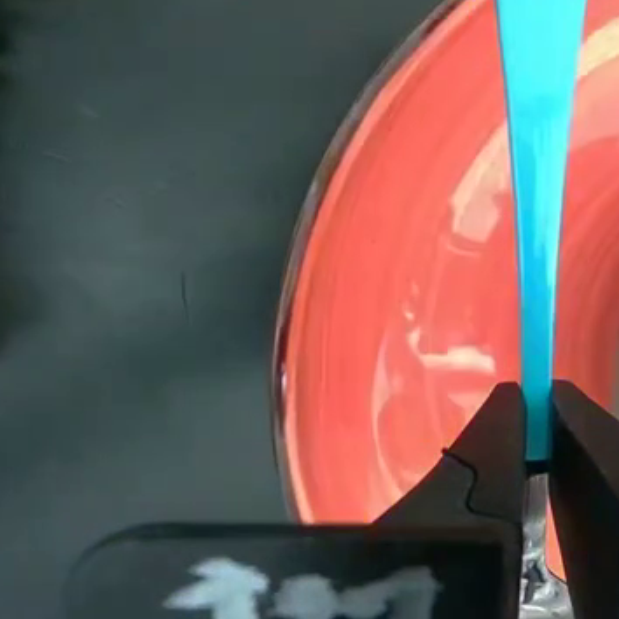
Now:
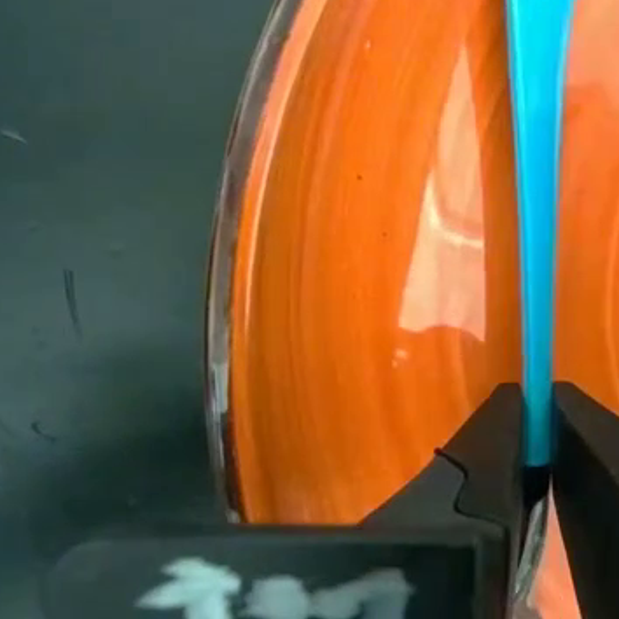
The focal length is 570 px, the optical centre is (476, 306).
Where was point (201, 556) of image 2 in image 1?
on the gripper
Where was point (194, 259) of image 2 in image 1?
[265, 275]
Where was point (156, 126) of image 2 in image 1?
[249, 188]
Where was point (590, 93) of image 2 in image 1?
hidden
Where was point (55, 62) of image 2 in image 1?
[191, 143]
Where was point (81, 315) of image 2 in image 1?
[192, 304]
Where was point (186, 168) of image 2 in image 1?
[265, 216]
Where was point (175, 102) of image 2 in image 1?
[263, 173]
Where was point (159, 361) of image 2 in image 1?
[237, 337]
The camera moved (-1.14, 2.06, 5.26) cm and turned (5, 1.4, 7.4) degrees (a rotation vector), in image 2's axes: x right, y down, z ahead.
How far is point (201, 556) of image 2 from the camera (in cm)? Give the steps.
Same point in image 1: it moves with the camera, so can't triangulate
Depth ≈ 3.5 cm
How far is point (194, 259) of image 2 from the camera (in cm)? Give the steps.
Same point in image 1: (265, 275)
Lens distortion: small
Corrected for the turn = (265, 275) rotated by (-5, -1.4, -7.4) degrees = (250, 353)
Shift in y = 353 - 259 = 94 px
Pixels from centre = 353 - 306 = 47 px
Depth = (focal length × move down - pixels from centre × move ahead) / shift = (570 × 2.06 - 47 × 5.26) / 94 = (1174.2 - 247.22) / 94 = 926.98 / 94 = 9.9 cm
